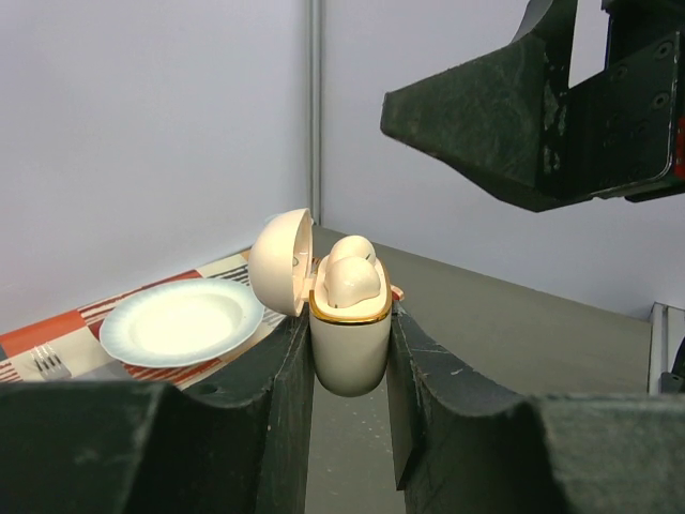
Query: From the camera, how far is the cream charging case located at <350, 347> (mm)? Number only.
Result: 106
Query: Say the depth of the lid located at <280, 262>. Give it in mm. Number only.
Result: 103
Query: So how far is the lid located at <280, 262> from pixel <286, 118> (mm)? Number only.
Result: 860
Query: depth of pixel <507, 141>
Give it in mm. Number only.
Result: 150
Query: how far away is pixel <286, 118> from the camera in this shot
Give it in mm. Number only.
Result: 901
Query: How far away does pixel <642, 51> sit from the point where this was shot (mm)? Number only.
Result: 143
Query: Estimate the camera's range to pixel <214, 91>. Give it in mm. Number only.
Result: 741
